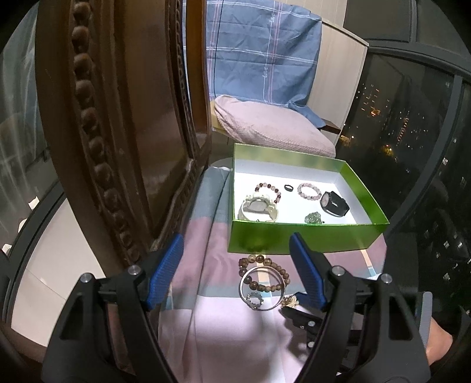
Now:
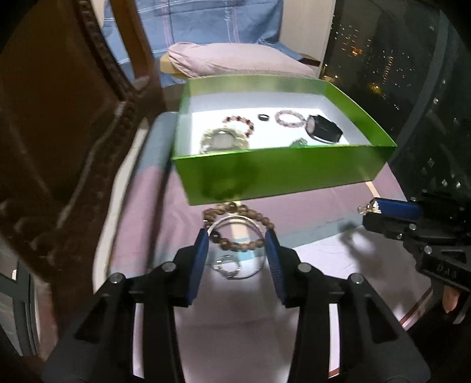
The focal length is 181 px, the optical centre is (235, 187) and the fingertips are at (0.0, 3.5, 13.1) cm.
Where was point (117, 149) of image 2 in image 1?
[185, 199]
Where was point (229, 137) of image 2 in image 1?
[263, 204]
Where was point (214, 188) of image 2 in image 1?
[248, 243]
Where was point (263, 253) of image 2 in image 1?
[280, 294]
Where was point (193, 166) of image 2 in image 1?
[239, 227]
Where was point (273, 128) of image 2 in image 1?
[295, 198]
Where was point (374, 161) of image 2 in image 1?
[370, 234]
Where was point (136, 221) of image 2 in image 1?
[192, 261]
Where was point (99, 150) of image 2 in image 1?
[177, 199]
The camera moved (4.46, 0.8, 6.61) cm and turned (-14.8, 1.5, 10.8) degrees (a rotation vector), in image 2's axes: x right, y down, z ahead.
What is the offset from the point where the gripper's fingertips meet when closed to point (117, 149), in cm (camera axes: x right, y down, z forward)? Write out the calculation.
In image 1: (185, 199)
Lens distortion: too large to triangulate
Depth by eye ≈ 14.0 cm
Right of the camera ≈ -11.0 cm
Down from the camera ≈ -3.5 cm
Offset = (right, down, depth) − fingertips = (-11.0, -3.5, 14.0) − (0.0, 3.5, 13.1) = (-11.0, -7.0, 0.9) cm
Between the fingers? no
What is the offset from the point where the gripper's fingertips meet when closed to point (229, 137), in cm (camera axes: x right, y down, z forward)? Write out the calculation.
In image 1: (263, 204)
Lens distortion: small
Without the rotation = (263, 204) rotated by (14.8, -1.5, -10.8) degrees = (257, 152)
Parallax in x = 257 − 229 = 28 px
Pixels from centre = 257 − 235 = 22 px
Depth = (focal length × move right − pixels from centre × move ahead) / parallax = (181 × 4.46 − 22 × 6.61) / 28 = (807.26 − 145.42) / 28 = 661.84 / 28 = 23.6 cm
Right of the camera ≈ -0.9 cm
Down from the camera ≈ -6.8 cm
Offset = (right, down, depth) − fingertips = (-0.9, -6.8, 23.6) − (0.0, 3.5, 13.1) = (-0.9, -10.3, 10.5) cm
Between the fingers? no
